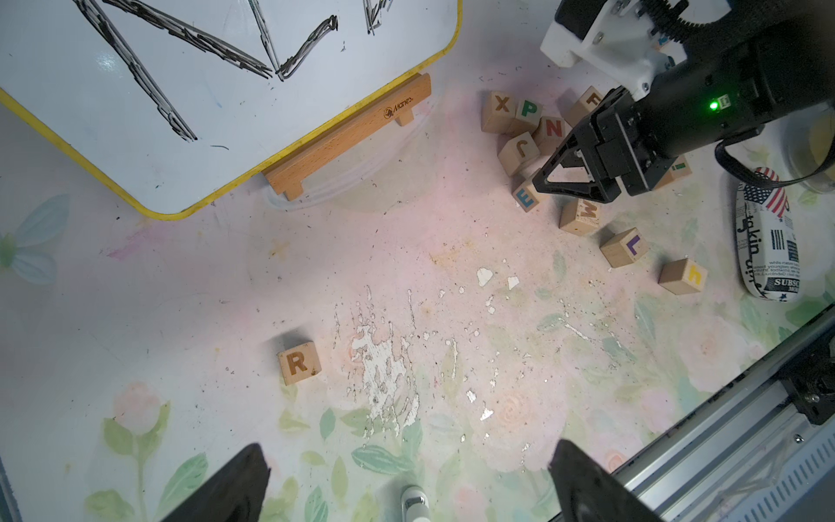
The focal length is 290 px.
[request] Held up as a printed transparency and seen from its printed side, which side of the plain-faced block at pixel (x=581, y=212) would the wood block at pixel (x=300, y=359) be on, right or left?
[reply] Left
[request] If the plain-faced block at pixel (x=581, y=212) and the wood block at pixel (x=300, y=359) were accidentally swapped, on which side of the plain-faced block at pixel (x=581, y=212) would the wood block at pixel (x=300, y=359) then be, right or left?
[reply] Right
